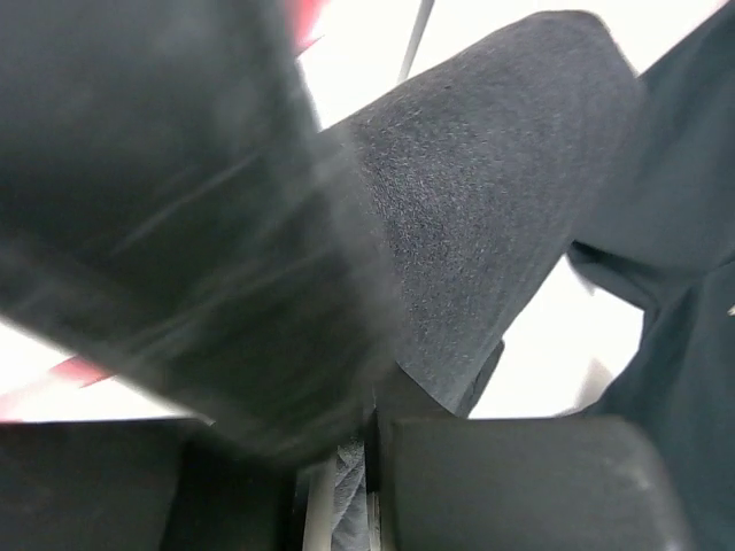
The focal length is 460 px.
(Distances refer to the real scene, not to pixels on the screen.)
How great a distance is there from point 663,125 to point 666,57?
6.4 cm

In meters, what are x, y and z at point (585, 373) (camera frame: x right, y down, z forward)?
(0.219, 0.096, 0.458)

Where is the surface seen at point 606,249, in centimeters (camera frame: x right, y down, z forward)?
(25.0, -3.1, 47.6)

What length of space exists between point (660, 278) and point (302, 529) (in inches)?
16.77

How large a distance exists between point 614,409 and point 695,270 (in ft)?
0.427

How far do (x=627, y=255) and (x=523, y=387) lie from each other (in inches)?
6.72

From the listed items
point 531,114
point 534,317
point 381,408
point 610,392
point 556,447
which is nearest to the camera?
point 556,447

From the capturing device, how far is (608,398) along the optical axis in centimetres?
39.3

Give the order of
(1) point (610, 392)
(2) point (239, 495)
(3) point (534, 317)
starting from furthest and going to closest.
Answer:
(3) point (534, 317)
(1) point (610, 392)
(2) point (239, 495)

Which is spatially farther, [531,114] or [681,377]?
[681,377]

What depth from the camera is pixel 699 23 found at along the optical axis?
15.95 inches

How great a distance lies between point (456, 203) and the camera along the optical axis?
115mm

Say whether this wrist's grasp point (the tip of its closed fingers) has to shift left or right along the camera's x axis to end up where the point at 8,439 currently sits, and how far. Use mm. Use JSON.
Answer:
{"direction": "left", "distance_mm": 22}

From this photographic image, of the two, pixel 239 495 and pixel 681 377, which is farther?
pixel 681 377

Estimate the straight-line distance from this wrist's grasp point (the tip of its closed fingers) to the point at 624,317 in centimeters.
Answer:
44.2

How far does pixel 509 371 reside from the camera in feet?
1.448

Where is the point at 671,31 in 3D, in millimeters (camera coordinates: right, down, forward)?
(294, -241, 437)

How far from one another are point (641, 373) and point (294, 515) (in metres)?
0.378

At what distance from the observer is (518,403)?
42.5cm

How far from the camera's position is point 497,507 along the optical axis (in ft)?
0.098

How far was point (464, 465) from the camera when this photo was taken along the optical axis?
0.032 metres

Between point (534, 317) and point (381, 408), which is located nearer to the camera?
point (381, 408)

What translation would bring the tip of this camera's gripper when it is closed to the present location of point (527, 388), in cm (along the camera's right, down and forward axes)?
(15.7, 8.6, 28.6)

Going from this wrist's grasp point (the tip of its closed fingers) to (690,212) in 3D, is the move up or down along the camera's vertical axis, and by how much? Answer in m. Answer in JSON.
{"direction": "up", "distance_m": 0.075}

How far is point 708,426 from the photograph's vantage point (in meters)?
0.287

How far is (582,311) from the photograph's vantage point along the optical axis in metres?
0.502

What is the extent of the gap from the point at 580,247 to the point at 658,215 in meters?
0.110
